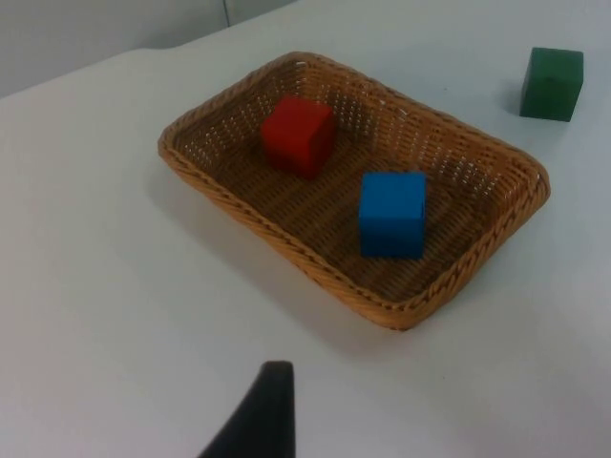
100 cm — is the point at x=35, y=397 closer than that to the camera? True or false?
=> True.
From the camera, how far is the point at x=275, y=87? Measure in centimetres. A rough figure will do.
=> 59 cm.
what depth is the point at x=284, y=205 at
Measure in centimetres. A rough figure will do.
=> 53 cm.
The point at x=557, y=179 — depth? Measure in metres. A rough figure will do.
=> 0.54 m.
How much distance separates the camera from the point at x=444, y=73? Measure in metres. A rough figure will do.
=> 0.66 m.
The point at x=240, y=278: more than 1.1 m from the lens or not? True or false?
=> False.
